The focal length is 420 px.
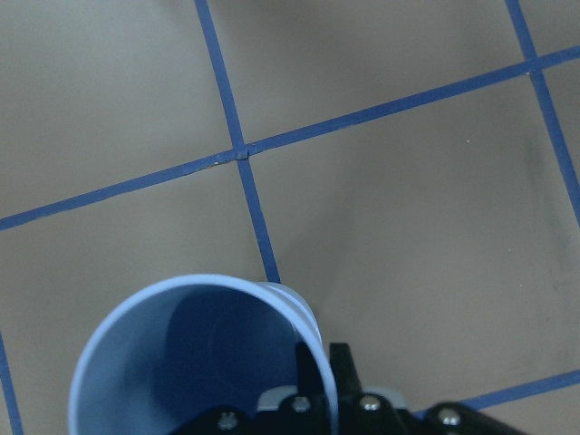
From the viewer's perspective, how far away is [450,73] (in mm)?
333

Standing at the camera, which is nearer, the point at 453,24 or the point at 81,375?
the point at 81,375

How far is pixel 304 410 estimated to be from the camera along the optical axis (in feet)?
0.365

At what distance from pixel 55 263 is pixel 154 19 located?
222 mm

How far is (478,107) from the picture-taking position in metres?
0.330

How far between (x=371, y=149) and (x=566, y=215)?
0.157m

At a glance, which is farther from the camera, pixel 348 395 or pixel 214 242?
pixel 214 242

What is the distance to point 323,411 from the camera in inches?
4.37

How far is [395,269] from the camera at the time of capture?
0.327 meters

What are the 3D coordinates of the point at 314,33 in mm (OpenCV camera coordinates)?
(16, -149, 344)

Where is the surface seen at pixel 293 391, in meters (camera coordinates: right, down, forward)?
(-0.001, 0.053, 0.125)

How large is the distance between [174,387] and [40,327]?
21.1 cm

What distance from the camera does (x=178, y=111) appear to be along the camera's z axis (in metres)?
0.349

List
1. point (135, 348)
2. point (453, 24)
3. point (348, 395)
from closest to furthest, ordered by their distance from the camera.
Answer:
1. point (348, 395)
2. point (135, 348)
3. point (453, 24)

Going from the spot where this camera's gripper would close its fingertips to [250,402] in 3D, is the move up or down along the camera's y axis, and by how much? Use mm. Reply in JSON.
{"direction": "down", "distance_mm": 49}

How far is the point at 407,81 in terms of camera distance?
0.336m

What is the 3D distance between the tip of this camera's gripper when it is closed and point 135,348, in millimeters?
77

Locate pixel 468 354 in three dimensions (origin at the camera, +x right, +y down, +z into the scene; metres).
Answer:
(0.131, 0.107, 0.318)

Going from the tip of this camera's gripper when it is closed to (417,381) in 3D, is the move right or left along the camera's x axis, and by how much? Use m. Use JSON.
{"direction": "right", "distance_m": 0.082}

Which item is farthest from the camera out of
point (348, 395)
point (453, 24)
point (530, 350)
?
point (453, 24)

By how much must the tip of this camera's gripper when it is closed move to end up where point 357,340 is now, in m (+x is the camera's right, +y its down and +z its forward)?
(0.037, 0.038, 0.166)

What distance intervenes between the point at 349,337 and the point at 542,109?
0.233 metres

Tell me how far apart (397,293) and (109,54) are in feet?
1.022

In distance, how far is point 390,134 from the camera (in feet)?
1.095

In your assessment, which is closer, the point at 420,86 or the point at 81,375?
the point at 81,375

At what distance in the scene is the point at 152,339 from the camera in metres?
0.183

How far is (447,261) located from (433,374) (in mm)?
87
